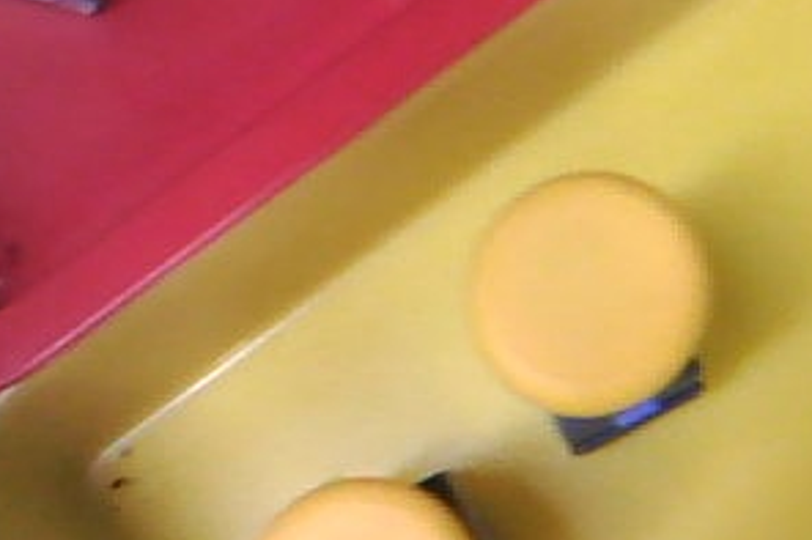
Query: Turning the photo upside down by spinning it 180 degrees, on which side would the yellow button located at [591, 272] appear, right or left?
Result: Left
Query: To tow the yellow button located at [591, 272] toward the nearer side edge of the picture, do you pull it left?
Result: No
